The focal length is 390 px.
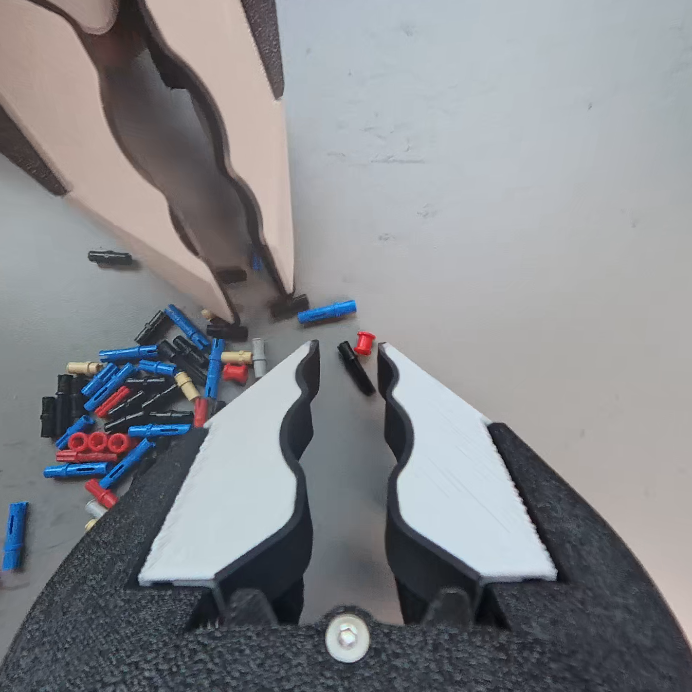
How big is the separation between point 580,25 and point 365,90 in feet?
0.342

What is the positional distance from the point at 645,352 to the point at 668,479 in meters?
0.050

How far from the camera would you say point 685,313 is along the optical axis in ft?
0.530

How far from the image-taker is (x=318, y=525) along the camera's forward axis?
5.70 inches

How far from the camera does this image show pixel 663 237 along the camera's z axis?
17.0cm

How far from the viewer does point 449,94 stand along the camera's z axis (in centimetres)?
19.0

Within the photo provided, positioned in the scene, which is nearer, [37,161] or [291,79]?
[37,161]

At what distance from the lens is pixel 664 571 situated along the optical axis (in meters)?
0.137

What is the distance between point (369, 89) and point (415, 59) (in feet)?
0.087

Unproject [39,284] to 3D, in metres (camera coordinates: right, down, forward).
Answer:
(-0.130, -0.024, 0.172)

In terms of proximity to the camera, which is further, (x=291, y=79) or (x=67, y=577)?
(x=291, y=79)

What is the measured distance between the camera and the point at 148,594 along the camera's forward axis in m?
0.057

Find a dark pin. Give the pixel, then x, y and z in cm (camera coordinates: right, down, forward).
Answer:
(355,368), at (0.4, 1.1, 15.5)

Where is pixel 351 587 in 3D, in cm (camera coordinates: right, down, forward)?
(0.2, 9.2, 13.9)

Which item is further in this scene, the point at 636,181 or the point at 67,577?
the point at 636,181

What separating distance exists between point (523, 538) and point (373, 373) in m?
0.099

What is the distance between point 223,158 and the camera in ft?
0.426

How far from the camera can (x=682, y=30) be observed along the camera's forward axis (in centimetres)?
19.4
